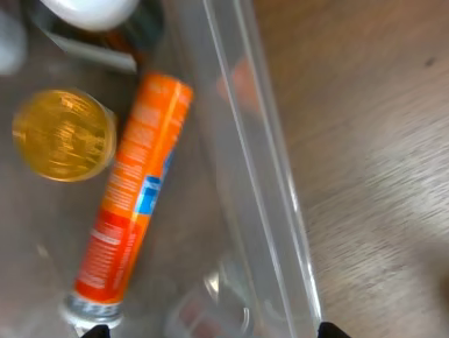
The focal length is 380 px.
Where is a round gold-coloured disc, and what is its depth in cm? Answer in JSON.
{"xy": [63, 135], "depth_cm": 16.0}
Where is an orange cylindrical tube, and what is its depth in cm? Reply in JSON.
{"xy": [132, 191], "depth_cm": 19.5}
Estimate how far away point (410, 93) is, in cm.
24.6
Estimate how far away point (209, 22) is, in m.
0.214
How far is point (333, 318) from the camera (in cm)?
27.2
